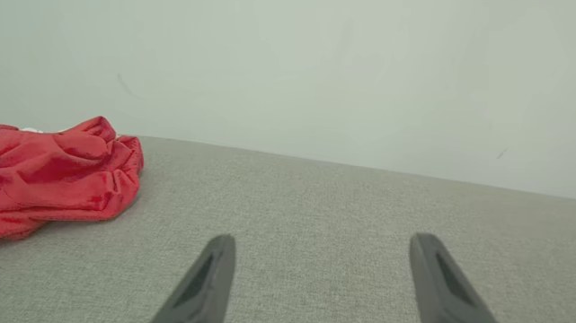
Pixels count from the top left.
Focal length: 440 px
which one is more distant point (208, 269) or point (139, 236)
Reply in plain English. Point (139, 236) is further.
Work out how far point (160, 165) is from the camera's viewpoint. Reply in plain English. Approximately 45.7 centimetres.
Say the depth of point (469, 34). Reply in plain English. Depth: 62.8 centimetres.
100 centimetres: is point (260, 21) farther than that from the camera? No
